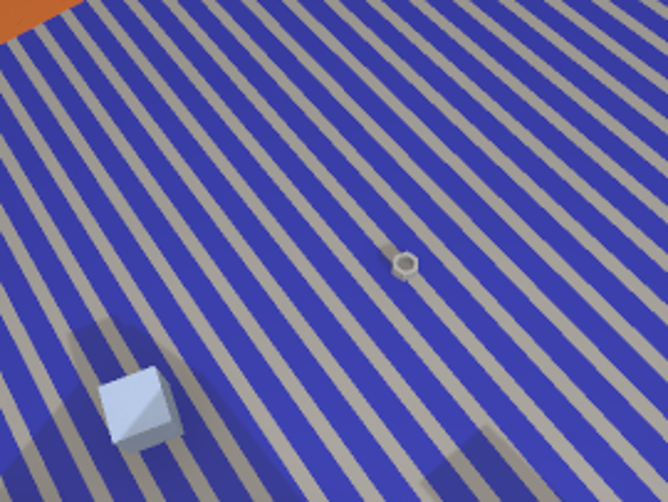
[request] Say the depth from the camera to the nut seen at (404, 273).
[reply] 12.5 in
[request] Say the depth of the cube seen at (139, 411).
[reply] 9.9 in
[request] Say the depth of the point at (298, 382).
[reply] 11.5 in
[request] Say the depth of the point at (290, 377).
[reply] 11.5 in
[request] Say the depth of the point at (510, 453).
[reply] 10.9 in
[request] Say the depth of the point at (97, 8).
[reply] 16.8 in
